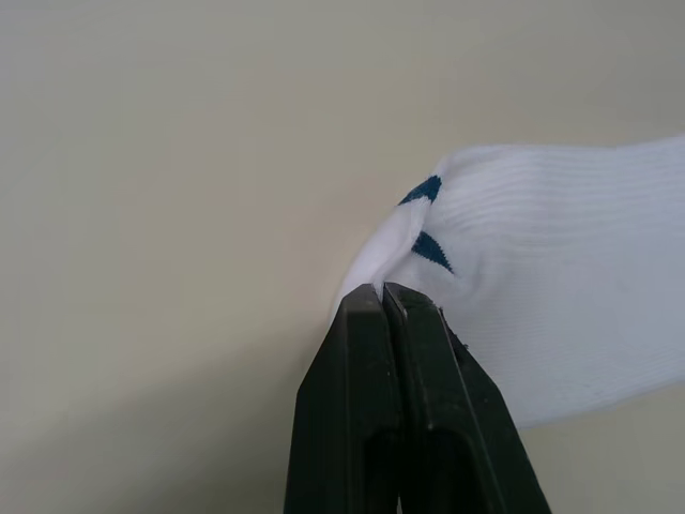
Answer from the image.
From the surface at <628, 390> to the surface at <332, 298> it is 8 cm.
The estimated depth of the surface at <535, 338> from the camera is 11 cm.
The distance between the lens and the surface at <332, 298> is 11 cm.
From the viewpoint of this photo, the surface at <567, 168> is 13 cm away.
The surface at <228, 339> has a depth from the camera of 10 cm.
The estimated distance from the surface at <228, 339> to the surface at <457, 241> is 6 cm.
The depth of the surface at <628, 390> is 11 cm.
